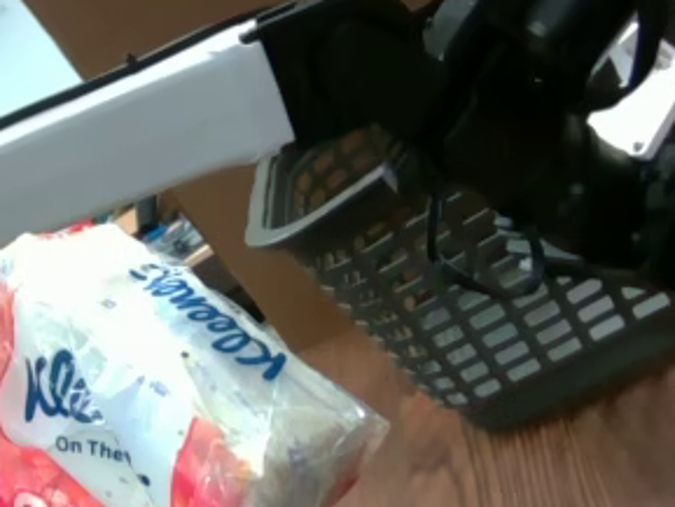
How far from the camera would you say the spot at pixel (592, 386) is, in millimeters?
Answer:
About 680 millimeters
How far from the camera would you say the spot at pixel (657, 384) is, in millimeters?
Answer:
About 643 millimeters
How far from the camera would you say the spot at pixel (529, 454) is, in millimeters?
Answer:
About 654 millimeters
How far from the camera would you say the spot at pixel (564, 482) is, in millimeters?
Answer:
About 612 millimeters
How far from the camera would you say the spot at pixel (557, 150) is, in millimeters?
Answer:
About 372 millimeters
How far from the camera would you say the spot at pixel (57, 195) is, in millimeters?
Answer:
About 339 millimeters
